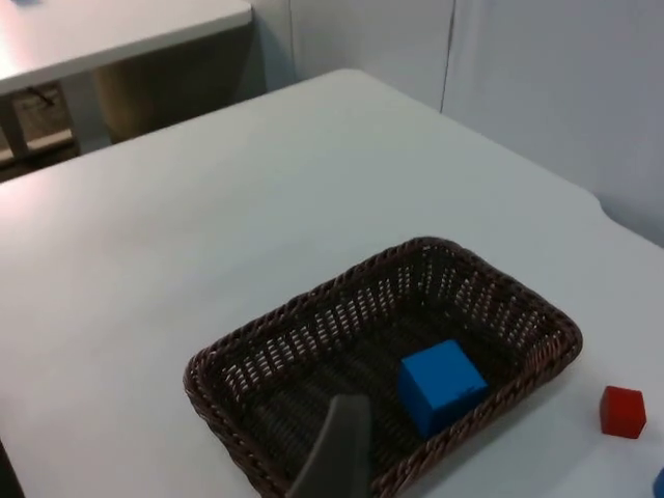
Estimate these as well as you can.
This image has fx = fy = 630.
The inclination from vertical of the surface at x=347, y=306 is 20°.
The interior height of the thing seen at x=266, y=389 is 6.3 cm.
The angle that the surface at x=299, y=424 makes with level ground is 1°.
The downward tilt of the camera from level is 40°.
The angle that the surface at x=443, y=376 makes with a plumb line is 87°.
